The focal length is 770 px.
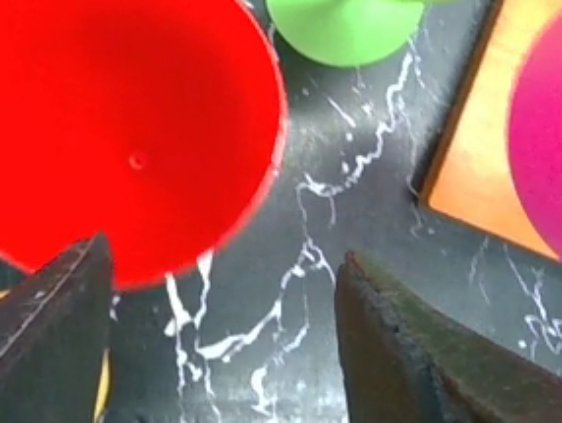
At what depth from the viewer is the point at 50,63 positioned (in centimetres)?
21.4

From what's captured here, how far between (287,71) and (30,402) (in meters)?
0.274

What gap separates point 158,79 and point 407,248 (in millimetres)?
160

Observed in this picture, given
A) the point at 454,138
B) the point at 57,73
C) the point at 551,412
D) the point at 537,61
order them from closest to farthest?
the point at 551,412
the point at 537,61
the point at 57,73
the point at 454,138

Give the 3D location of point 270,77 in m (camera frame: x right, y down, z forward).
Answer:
(-0.003, -0.033, 0.187)

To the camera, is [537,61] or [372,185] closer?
[537,61]

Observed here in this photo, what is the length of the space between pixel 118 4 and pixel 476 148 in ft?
0.623

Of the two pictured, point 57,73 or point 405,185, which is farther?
point 405,185

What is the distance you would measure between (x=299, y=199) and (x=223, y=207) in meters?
0.152

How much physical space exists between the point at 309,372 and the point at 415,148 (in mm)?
112

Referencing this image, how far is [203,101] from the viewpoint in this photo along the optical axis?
9.20 inches

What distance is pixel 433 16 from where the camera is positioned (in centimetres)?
35.7

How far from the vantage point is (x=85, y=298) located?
0.121 metres

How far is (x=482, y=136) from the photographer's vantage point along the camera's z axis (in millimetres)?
339

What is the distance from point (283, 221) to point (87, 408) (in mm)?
227

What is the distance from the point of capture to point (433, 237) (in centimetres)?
35.6

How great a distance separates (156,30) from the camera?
0.213m

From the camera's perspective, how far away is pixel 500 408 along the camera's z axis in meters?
0.074

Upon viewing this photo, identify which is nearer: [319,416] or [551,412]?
[551,412]

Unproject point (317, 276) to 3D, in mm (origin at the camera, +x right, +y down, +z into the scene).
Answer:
(16, 29, 349)

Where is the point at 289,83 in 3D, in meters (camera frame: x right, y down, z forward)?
(0.004, -0.058, 0.348)

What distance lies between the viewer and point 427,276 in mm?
355

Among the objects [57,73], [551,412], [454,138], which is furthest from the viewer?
[454,138]
